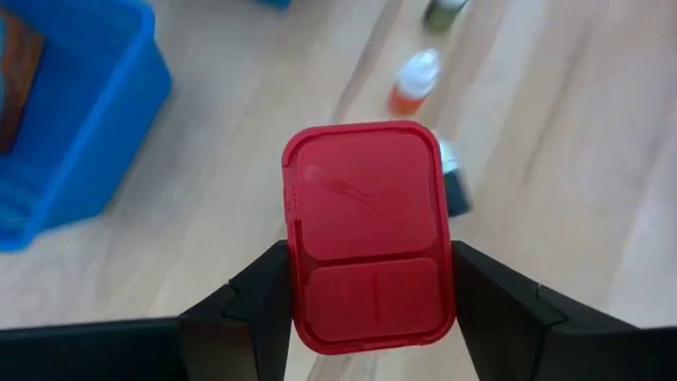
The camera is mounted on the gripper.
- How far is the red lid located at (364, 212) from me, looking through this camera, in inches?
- Estimated at 3.7 in.
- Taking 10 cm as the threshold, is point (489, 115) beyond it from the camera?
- yes
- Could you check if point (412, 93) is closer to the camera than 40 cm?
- yes
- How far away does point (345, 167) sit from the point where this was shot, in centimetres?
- The depth is 9.6 cm.
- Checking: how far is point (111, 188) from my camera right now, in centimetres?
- I'd say 18.2 cm.
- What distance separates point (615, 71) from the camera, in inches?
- Around 8.3 in.
